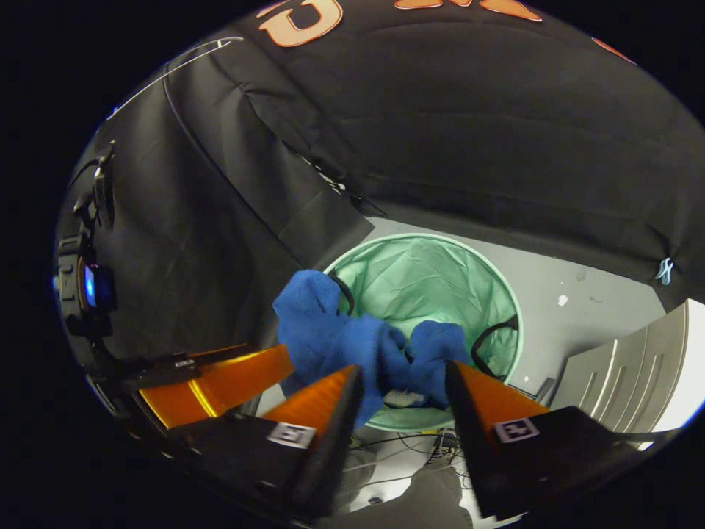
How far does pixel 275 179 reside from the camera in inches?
36.78

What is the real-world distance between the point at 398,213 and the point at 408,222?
7.2 centimetres

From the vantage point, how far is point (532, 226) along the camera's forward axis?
686mm

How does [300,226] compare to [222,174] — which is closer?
[222,174]

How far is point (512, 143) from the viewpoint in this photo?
466 millimetres

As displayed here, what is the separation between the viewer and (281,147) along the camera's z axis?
876 millimetres

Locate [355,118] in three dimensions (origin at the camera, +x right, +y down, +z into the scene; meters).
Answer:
(-0.019, -0.557, 0.660)

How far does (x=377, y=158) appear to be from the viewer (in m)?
0.797

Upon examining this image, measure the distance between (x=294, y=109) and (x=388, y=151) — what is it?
0.430 metres

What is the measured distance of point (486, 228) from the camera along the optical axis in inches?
32.72

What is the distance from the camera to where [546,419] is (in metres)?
0.049

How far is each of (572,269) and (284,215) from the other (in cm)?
130.1

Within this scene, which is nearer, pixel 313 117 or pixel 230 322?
pixel 313 117

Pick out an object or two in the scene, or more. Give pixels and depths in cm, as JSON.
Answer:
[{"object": "pale grey floor", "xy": [587, 308], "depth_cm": 54.6}]

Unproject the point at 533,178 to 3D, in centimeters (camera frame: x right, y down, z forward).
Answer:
(53.9, -31.3, 52.4)

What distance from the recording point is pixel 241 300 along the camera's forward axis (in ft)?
3.487

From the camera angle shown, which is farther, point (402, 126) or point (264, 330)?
point (264, 330)

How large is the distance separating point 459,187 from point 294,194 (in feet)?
2.271
